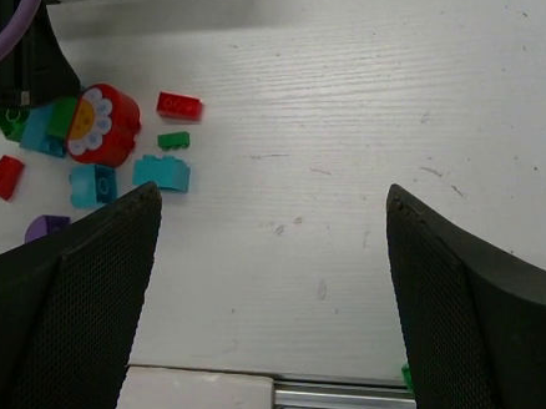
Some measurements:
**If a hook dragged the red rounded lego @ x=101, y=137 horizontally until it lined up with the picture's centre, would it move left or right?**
right

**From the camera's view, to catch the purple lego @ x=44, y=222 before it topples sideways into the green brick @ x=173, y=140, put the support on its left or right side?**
right

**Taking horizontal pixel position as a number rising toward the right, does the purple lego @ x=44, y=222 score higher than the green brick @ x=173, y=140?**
no

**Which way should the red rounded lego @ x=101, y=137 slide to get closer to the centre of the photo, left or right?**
right

